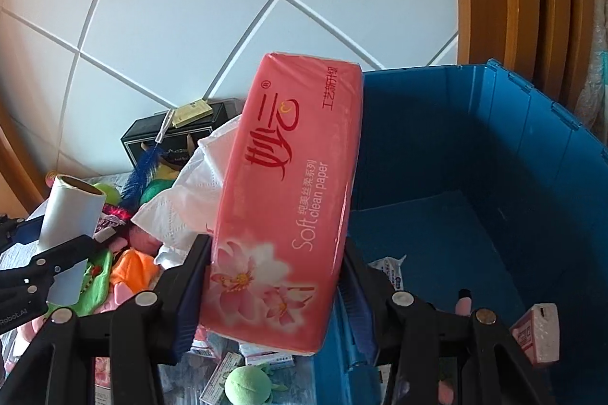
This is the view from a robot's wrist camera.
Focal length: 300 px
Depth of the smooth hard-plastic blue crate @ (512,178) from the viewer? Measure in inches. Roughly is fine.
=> 16 in, roughly.
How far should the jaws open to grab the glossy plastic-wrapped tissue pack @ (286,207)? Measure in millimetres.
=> About 46 mm across.
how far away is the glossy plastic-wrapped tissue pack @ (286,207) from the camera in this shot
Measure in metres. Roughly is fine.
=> Its depth is about 0.10 m.
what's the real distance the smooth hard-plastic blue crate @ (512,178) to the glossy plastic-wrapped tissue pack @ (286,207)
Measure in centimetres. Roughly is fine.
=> I get 53 cm.
